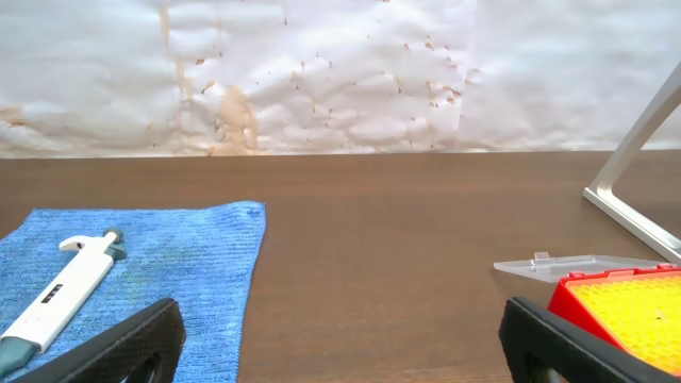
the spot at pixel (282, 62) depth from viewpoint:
21.9 inches
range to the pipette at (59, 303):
11.4 inches
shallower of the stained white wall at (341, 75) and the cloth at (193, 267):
The cloth
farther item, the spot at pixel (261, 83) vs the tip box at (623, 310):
The spot at pixel (261, 83)
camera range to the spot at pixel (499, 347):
11.2 inches
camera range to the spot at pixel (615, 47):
22.6 inches
